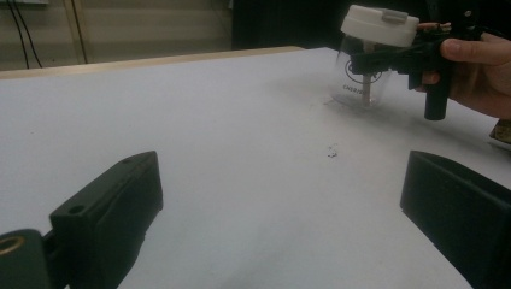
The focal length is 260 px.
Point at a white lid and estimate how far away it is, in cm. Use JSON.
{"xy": [383, 27], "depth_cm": 28.2}
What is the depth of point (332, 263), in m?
0.162
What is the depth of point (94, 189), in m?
0.066
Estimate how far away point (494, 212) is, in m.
0.062
